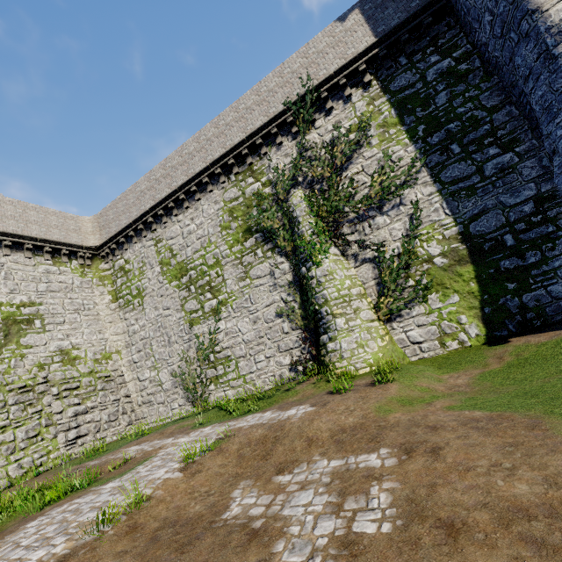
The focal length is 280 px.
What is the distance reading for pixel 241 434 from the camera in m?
8.55

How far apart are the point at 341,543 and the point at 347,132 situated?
1442 cm

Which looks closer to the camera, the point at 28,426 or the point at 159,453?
the point at 159,453

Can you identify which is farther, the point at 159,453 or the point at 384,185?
the point at 384,185

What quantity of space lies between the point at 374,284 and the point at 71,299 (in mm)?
18763

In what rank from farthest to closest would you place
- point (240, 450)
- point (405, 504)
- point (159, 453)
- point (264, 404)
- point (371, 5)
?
point (371, 5)
point (264, 404)
point (159, 453)
point (240, 450)
point (405, 504)

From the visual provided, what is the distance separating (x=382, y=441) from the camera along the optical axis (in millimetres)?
5785

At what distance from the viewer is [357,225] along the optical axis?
13.1 m

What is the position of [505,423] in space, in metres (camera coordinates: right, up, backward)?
(4.21, -2.68, -5.27)

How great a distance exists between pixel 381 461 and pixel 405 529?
1.71 meters

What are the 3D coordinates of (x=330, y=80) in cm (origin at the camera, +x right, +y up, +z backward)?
(244, 987, -1382)

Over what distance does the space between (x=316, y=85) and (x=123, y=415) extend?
2170cm

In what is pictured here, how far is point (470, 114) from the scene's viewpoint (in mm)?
11500

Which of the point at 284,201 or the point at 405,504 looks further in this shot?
the point at 284,201

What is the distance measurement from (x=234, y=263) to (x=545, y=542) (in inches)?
577

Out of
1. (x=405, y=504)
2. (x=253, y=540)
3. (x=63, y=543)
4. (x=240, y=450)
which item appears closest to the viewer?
(x=405, y=504)

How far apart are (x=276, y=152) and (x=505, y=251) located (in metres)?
11.6

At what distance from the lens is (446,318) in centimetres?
1132

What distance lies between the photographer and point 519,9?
28.8 ft

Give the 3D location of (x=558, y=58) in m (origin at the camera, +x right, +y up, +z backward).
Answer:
(8.08, 6.49, -8.20)

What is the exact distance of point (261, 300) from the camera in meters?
15.0

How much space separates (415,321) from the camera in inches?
464

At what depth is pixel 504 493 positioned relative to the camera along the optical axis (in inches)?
139
